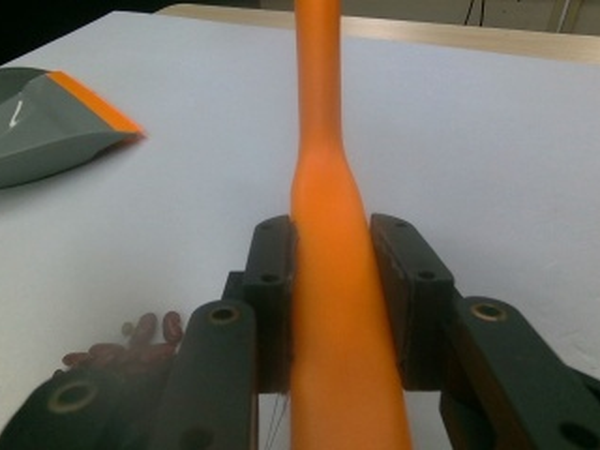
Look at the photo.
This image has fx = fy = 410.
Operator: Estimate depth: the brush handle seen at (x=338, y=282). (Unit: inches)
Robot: Approx. 3.5 in
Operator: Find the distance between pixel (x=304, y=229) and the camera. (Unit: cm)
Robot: Approx. 11.0 cm
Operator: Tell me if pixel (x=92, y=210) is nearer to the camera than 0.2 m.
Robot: No
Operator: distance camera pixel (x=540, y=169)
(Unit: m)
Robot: Approx. 0.218 m
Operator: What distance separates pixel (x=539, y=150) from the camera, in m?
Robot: Approx. 0.228 m
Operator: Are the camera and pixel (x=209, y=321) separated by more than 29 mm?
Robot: Yes
